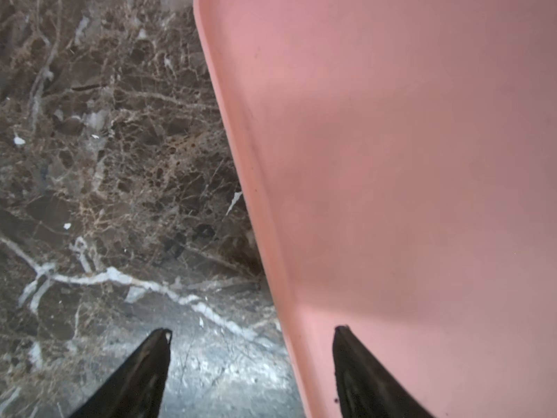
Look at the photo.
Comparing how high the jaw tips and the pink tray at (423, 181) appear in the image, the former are lower.
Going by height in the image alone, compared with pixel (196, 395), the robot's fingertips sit higher.
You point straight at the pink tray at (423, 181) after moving 0.086 meters right and 0.046 meters up.
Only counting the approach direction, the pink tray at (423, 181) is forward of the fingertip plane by 0.044 meters.
